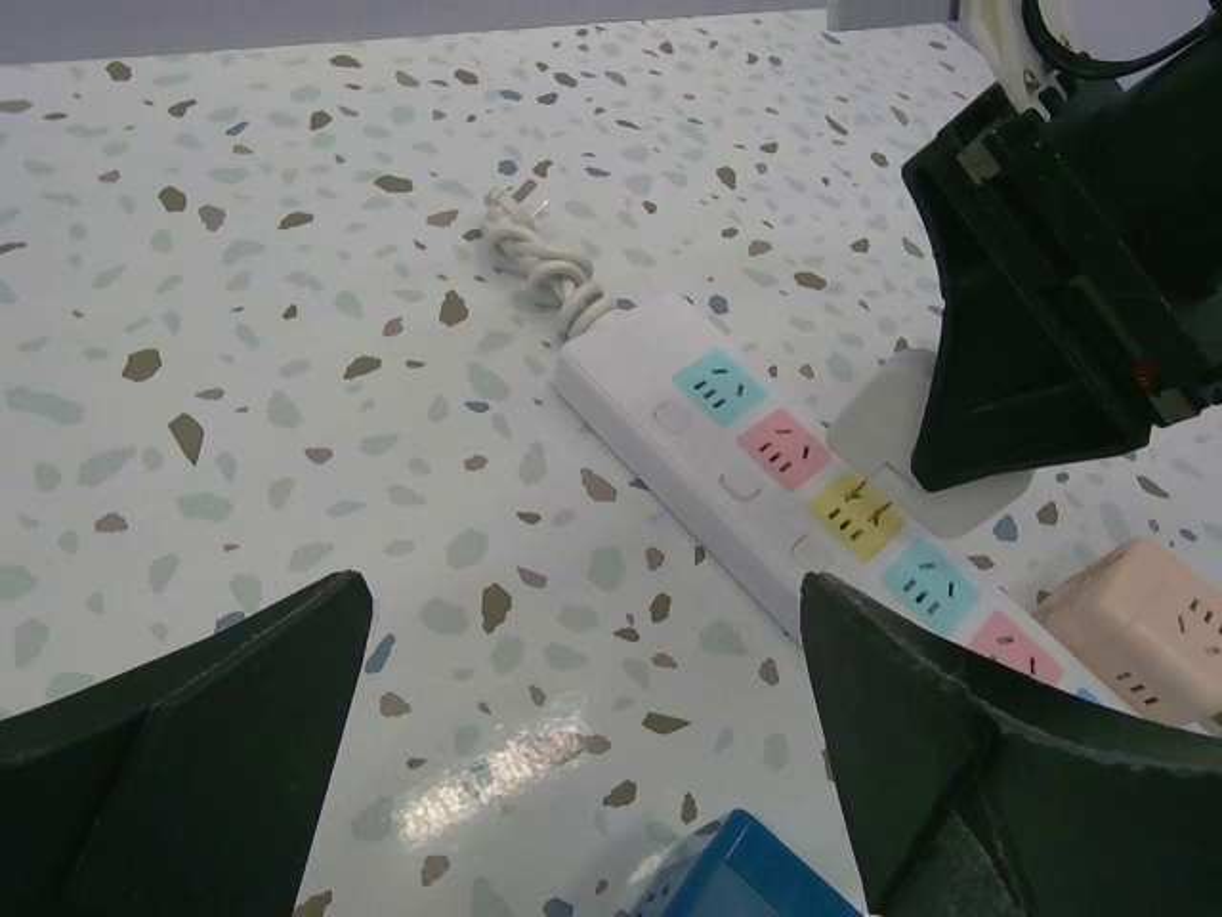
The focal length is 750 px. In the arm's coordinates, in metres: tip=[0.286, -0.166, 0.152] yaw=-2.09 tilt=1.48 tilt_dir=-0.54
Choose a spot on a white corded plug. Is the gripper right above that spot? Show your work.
White corded plug: pixel (558, 272)
Spot straight below the gripper: (520, 770)
Offset right in the image ≈ -0.002 m
Offset up in the image ≈ 0.225 m
Image right, in the arm's axes = (cos(yaw), sin(yaw)) = (cos(-2.09), sin(-2.09)) = (-0.496, -0.868)
Image up, in the arm's axes = (-sin(yaw), cos(yaw)) = (0.868, -0.496)
Move = offset right × image right + offset up × image up = -0.002 × (-0.496, -0.868) + 0.225 × (0.868, -0.496) = (0.196, -0.110) m
Target = tip + move = (0.286, -0.166) + (0.196, -0.110) = (0.482, -0.276) m
Distance to move = √(0.196² + (-0.110)²) = 0.225 m
Lined up (within 0.02 m)? 0.225 ≥ 0.02, so no
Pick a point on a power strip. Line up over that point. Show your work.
Power strip: pixel (728, 453)
Spot straight below the gripper: (520, 770)
Offset right in the image ≈ 0.078 m
Offset up in the image ≈ 0.126 m
Image right, in the arm's axes = (cos(yaw), sin(yaw)) = (cos(-2.09), sin(-2.09)) = (-0.496, -0.868)
Image up, in the arm's axes = (-sin(yaw), cos(yaw)) = (0.868, -0.496)
Move = offset right × image right + offset up × image up = 0.078 × (-0.496, -0.868) + 0.126 × (0.868, -0.496) = (0.071, -0.130) m
Target = tip + move = (0.286, -0.166) + (0.071, -0.130) = (0.357, -0.296) m
Distance to move = √(0.071² + (-0.130)²) = 0.148 m
Already lined up (within 0.02 m)? 0.148 ≥ 0.02, so no
